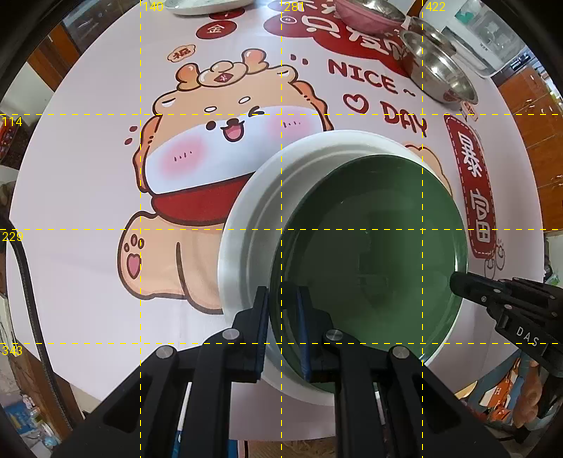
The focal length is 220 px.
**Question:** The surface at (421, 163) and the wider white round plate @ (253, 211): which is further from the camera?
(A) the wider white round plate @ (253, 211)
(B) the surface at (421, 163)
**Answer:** B

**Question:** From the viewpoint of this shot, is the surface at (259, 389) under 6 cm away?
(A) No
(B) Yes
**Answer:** A

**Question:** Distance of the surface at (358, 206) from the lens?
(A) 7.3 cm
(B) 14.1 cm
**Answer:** B

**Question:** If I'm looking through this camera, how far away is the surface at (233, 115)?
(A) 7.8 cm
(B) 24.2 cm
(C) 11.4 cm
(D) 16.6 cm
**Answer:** D

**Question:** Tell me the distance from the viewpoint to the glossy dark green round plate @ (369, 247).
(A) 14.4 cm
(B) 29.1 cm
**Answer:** A

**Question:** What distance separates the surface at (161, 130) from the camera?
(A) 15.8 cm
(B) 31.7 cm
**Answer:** A

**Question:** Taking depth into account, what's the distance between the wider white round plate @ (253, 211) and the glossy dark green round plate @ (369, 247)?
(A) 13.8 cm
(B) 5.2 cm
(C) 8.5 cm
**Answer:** C

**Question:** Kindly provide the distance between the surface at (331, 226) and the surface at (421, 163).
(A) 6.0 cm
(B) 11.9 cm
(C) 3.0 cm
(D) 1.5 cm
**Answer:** B

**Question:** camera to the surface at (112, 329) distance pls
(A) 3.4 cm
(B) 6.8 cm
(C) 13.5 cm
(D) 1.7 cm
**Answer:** C

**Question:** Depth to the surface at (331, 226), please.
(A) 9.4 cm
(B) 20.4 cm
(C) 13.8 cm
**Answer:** C

